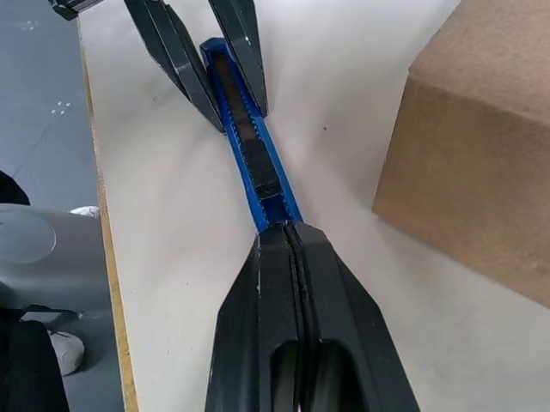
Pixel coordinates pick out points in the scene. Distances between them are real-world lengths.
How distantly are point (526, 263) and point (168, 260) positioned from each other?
0.101 m

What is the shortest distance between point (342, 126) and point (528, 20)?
0.214 ft

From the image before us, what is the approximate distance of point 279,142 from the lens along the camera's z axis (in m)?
0.129

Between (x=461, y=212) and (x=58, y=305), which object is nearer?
(x=461, y=212)

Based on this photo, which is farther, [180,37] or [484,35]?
[180,37]

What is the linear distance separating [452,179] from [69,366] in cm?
87.9

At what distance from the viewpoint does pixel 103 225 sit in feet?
0.402

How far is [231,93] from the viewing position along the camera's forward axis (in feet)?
0.450

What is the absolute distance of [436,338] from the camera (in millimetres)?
91

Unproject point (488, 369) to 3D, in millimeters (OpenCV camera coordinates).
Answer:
(56, 42, 86)

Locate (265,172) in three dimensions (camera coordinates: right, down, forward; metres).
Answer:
(-0.001, -0.011, 0.118)

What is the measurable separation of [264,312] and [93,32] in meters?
0.189

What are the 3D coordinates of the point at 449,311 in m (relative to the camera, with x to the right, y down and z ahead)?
(0.049, 0.029, 0.093)

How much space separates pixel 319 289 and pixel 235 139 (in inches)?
3.05

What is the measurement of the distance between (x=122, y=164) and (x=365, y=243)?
97mm

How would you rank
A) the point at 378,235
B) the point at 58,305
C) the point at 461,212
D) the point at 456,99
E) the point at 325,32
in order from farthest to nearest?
the point at 58,305 → the point at 325,32 → the point at 378,235 → the point at 461,212 → the point at 456,99

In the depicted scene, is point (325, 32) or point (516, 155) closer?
point (516, 155)

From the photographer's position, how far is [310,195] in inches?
4.57

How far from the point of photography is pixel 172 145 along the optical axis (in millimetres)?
136

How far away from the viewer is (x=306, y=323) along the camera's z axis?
0.200 ft

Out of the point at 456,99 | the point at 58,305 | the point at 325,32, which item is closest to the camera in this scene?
the point at 456,99

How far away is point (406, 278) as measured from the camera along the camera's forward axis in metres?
0.099

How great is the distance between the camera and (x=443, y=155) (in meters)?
0.070
